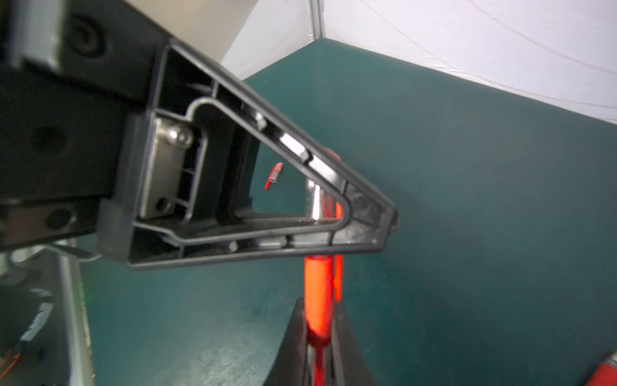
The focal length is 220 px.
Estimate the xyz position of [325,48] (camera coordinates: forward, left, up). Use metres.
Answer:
(0.657, -0.031, 0.397)

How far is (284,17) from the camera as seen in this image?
606mm

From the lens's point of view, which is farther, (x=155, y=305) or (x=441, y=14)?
(x=441, y=14)

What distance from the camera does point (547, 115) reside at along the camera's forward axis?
387 millimetres

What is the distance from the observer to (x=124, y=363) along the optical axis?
0.737 feet

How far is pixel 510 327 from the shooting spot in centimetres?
21.2

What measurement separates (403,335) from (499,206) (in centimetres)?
20.9

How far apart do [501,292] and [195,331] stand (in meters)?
0.332

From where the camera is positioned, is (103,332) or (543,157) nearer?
(103,332)

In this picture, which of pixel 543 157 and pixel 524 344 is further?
pixel 543 157

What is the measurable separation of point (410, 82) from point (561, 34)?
23.2 cm

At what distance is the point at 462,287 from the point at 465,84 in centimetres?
41.9

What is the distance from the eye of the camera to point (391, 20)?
508mm

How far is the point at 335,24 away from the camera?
0.625 m

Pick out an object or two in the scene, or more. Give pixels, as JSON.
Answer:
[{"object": "loose red cap", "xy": [273, 176]}]

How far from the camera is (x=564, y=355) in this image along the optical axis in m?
0.197

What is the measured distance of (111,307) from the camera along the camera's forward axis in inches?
10.19

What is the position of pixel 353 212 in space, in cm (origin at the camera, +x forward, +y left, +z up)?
(6.7, -1.2, -0.7)
